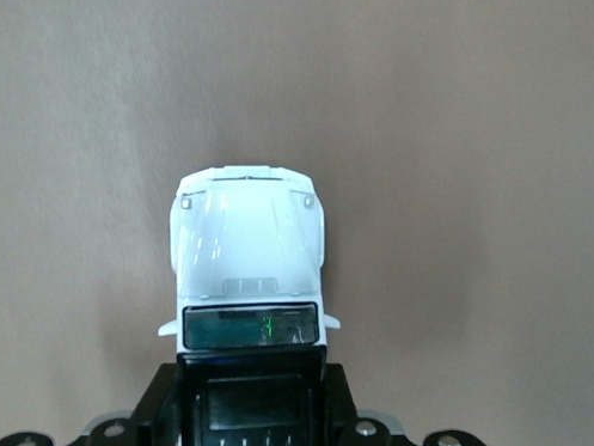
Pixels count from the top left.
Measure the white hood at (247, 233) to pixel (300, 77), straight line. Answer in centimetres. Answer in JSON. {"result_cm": 6.5}
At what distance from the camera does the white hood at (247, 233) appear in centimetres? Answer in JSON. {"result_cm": 14.1}
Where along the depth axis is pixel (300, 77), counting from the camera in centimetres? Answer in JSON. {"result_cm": 16.8}
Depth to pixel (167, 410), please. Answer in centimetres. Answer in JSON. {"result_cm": 13.8}
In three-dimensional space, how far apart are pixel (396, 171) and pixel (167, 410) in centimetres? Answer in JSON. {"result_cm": 11.4}
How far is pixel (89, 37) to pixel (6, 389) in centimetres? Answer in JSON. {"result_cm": 13.0}
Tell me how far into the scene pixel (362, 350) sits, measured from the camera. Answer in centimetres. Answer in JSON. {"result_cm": 18.2}
